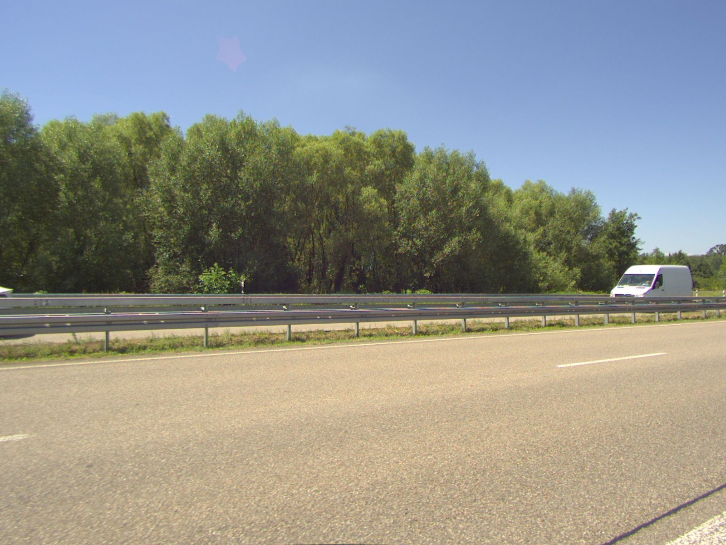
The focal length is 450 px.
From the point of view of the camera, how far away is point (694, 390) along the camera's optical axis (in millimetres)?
6468

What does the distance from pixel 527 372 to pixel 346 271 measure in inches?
1361

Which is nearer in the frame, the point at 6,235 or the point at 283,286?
the point at 6,235

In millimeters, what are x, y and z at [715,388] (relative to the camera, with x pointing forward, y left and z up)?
(6688, -5059, -1595)

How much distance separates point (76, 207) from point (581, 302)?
24.5m

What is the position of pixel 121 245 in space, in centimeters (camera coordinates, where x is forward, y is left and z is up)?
(2426, 1347, 147)

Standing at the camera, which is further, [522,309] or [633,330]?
[522,309]

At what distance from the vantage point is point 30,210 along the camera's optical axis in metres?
23.1

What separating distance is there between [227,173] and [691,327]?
2481cm

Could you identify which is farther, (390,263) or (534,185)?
(534,185)

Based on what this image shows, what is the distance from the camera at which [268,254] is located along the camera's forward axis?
33045mm

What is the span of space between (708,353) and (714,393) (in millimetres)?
4479

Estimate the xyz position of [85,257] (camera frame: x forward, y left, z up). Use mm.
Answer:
(22902, 14696, 755)

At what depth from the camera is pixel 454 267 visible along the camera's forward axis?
121 feet

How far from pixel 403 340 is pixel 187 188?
21098mm

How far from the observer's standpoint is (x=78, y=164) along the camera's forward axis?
24747 mm

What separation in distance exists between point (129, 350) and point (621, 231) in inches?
2576

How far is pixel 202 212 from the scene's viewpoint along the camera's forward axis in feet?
91.6

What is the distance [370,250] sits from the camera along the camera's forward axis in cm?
3512

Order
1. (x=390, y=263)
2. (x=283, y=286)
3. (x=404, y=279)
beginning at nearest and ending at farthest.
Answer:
1. (x=283, y=286)
2. (x=404, y=279)
3. (x=390, y=263)

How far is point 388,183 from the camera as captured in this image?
42.7 meters

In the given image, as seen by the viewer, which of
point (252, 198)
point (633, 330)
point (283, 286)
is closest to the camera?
point (633, 330)

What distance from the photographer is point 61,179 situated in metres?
23.1
